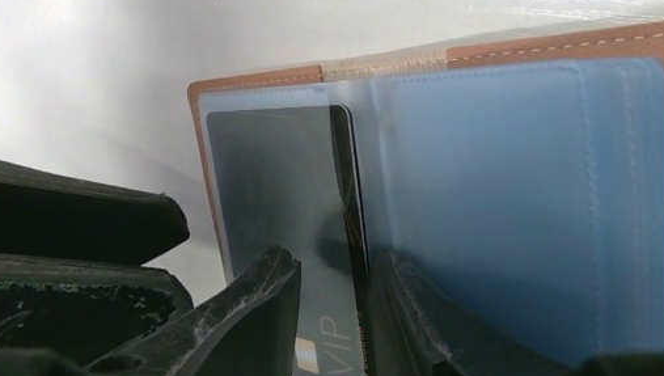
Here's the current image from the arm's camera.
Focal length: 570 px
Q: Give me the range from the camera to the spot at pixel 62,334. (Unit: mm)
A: 137 millimeters
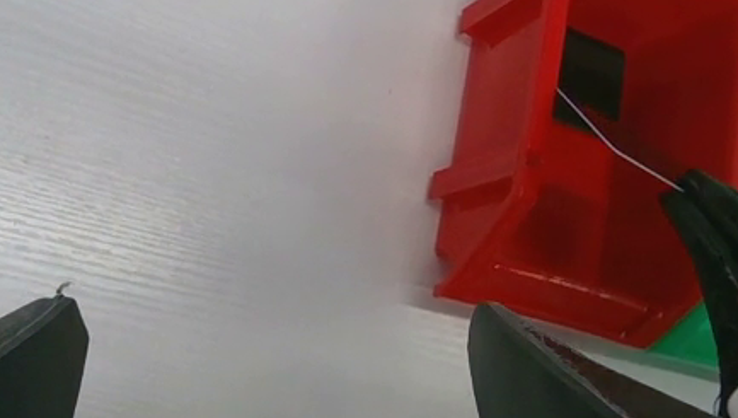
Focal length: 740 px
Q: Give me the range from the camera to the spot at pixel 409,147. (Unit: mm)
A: 371 millimeters
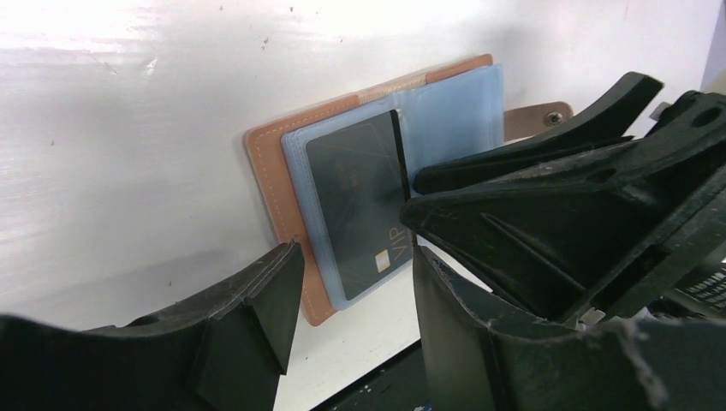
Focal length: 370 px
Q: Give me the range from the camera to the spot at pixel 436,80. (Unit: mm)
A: 201 millimeters
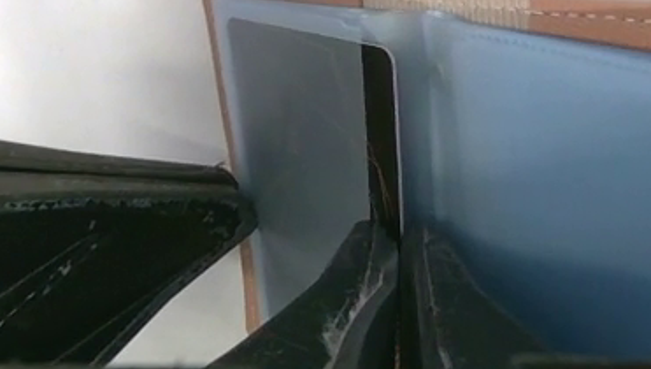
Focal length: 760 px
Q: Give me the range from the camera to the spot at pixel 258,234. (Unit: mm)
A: 195 millimeters
